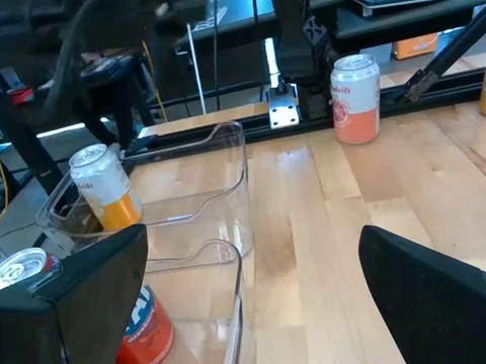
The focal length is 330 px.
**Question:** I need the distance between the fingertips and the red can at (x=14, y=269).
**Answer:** 26.1 centimetres

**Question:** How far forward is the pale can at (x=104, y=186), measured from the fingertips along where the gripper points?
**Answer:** 31.3 centimetres

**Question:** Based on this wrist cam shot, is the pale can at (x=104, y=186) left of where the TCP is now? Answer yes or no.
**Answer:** yes

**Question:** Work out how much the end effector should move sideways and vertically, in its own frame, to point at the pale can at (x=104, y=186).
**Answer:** left 15.6 centimetres, then down 9.5 centimetres

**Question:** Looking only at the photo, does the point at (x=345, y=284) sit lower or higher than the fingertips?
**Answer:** lower

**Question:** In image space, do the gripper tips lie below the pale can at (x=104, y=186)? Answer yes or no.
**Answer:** yes

